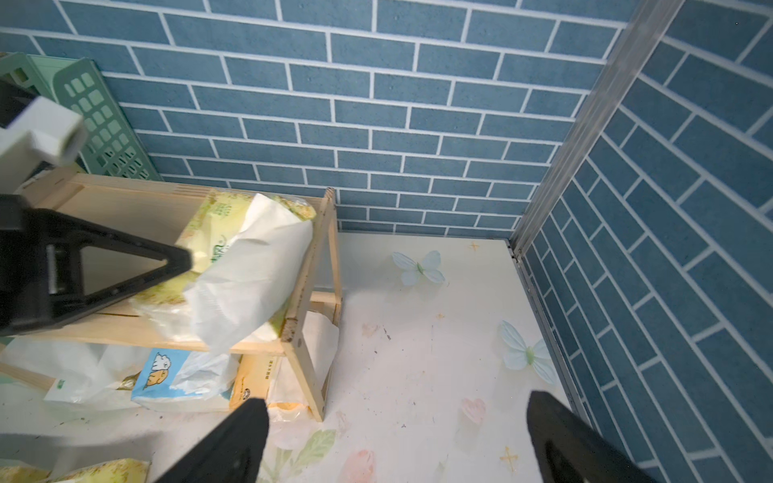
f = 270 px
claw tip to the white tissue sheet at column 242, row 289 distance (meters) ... 0.142
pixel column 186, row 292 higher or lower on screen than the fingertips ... higher
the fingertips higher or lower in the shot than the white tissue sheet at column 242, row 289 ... lower
